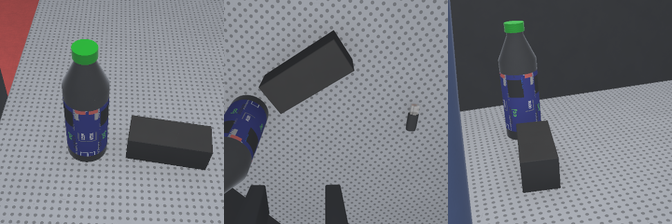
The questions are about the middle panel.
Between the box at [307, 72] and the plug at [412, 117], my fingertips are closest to the box.
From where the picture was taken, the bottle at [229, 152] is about 32.8 centimetres away.
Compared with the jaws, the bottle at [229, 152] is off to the left.
